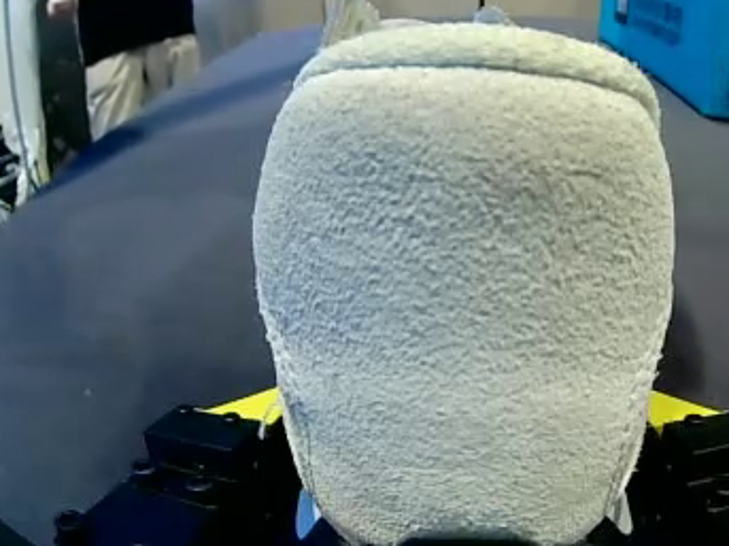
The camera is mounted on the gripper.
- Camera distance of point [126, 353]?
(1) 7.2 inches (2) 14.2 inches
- 1
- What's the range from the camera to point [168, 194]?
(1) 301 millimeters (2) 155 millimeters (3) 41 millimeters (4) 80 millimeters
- 1
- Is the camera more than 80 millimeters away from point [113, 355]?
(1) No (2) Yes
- 2
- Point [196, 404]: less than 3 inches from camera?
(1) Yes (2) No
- 2
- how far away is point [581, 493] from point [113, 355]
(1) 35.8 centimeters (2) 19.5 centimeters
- 2
